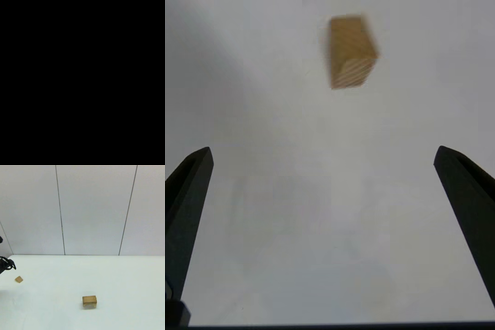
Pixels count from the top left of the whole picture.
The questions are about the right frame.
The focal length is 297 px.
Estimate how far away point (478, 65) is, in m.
0.26
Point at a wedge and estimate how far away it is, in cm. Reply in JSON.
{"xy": [351, 51], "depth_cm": 19.7}
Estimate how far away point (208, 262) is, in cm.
25.4
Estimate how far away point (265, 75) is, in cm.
20.5
